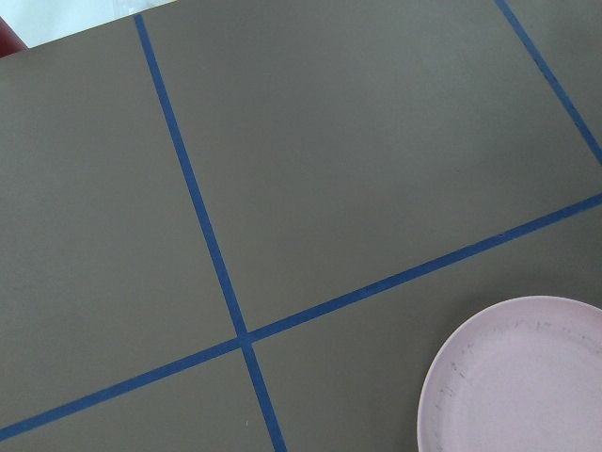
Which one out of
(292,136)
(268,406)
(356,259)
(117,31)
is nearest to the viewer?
(268,406)

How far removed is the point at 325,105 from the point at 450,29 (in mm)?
170

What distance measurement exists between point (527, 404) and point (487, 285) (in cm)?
10.5

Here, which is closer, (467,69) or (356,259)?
(356,259)

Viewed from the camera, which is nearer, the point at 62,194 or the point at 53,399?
the point at 53,399

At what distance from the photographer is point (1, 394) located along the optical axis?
390 millimetres

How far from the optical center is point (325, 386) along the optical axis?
386mm

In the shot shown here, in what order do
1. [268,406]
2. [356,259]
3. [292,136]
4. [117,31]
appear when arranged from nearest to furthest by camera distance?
1. [268,406]
2. [356,259]
3. [292,136]
4. [117,31]

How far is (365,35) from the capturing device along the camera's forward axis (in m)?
0.49

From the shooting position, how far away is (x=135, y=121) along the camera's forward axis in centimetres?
46.7

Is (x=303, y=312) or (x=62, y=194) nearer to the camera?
(x=303, y=312)

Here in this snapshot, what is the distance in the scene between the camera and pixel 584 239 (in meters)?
0.42

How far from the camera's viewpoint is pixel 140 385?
0.39 meters

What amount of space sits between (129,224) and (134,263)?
0.04 m

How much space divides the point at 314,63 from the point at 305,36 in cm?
3.8

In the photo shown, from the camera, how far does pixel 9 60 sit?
1.622 ft

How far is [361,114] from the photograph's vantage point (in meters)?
0.46

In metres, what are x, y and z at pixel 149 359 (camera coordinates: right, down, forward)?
(-0.138, 0.118, 0.397)

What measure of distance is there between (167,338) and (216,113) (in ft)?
0.77

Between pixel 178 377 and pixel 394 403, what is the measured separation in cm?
19.3

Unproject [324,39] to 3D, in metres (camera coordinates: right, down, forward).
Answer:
(0.026, -0.213, 0.491)

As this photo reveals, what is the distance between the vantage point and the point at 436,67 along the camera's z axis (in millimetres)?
477

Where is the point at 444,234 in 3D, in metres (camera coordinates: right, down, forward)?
(0.138, 0.005, 0.423)
